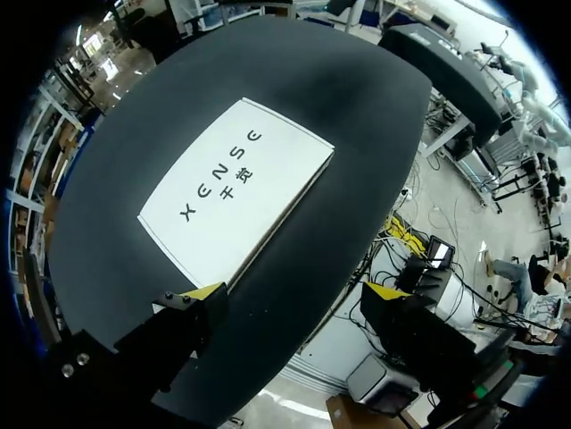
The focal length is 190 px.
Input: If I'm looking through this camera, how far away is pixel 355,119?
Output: It's 0.250m away.
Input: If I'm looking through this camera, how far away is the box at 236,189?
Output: It's 0.172m away.
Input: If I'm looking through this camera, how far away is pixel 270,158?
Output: It's 0.181m away.
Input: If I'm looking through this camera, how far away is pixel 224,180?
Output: It's 0.174m away.
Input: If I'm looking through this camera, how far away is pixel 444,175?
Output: It's 1.099m away.
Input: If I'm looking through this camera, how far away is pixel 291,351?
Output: It's 0.184m away.
